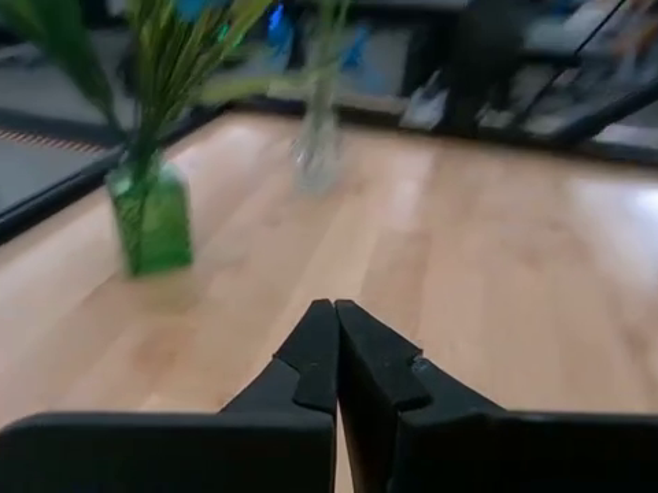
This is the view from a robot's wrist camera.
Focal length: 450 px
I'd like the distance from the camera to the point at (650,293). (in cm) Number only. 38.5
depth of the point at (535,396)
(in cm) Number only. 27.4
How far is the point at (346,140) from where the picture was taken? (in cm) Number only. 66.8
